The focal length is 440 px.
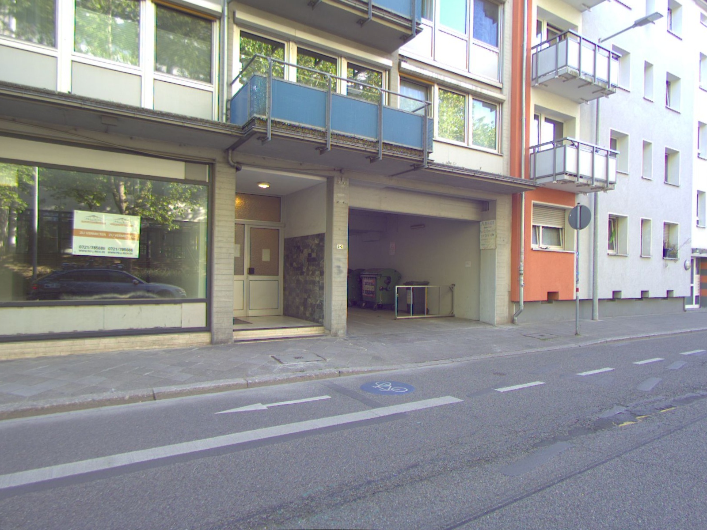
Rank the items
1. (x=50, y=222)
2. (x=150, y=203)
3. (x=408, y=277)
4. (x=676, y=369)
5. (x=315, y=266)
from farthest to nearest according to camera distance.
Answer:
1. (x=50, y=222)
2. (x=408, y=277)
3. (x=150, y=203)
4. (x=315, y=266)
5. (x=676, y=369)

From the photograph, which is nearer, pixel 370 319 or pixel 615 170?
pixel 370 319

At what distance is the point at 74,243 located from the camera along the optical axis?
22.7 ft

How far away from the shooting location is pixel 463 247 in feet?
44.1

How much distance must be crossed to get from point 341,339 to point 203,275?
2945mm

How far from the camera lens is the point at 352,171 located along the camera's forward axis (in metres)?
9.73

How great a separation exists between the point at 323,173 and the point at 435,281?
20.9ft

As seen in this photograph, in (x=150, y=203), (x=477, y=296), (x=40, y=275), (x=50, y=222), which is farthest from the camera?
(x=40, y=275)

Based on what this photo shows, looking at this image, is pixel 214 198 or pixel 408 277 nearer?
pixel 214 198

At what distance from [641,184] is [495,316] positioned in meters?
8.75

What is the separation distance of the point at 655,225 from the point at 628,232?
1.97 meters

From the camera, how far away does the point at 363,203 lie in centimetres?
1057

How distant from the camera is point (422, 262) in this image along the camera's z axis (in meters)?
14.9

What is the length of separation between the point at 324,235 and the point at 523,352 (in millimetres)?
4666

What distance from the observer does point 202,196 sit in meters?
8.55

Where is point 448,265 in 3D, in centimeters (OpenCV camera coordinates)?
(298, 3, 1396)

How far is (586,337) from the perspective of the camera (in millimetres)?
10585

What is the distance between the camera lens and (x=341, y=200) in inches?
375

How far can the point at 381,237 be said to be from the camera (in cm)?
1689

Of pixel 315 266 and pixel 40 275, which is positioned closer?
pixel 315 266

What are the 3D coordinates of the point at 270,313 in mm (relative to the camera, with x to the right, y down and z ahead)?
(-2176, 1216, 11239)

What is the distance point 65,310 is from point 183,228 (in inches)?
127

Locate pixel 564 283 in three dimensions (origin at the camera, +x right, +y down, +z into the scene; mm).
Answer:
(6526, 567, 13899)
